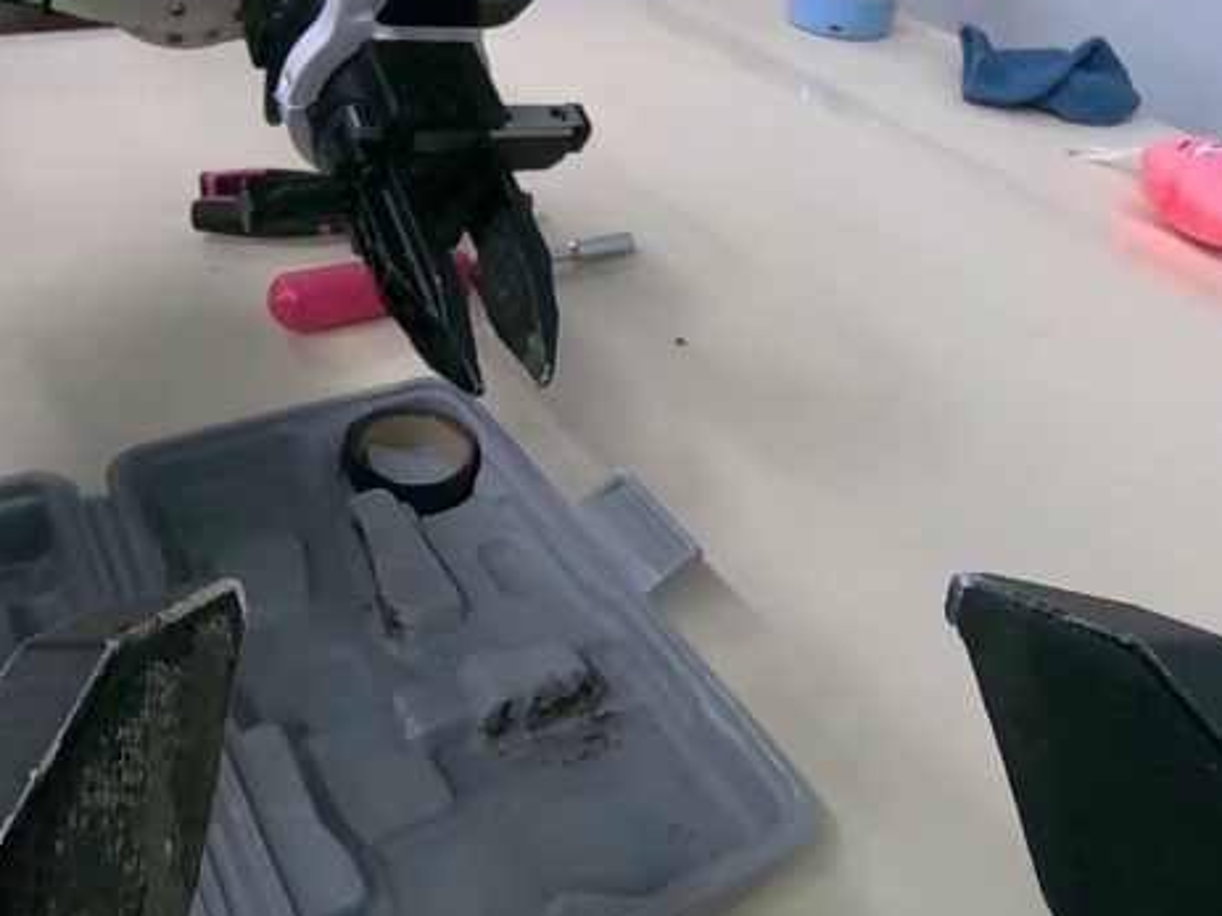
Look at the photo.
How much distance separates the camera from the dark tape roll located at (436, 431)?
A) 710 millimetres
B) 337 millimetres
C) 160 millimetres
B)
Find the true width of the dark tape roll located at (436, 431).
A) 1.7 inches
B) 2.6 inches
A)
